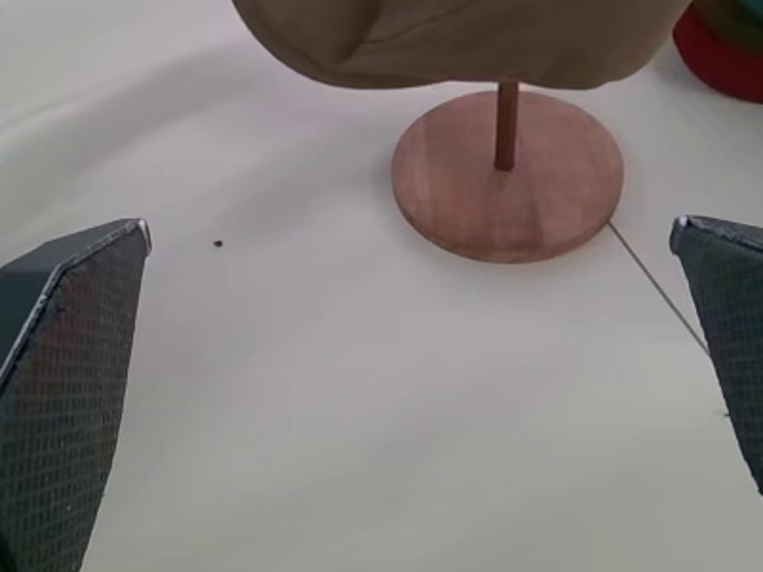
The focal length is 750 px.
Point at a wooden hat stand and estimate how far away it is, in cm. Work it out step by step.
Location: (507, 175)
Endpoints: (392, 171), (621, 171)
Apparent size = 621 − 392 = 229 px
True size ≈ 13.6 cm
Distance from the camera = focal length × true size ÷ apparent size = 750 × 13.6 ÷ 229 = 44.5 cm
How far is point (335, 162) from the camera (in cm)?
49.8
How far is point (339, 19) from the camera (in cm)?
32.2
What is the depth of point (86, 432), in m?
0.079
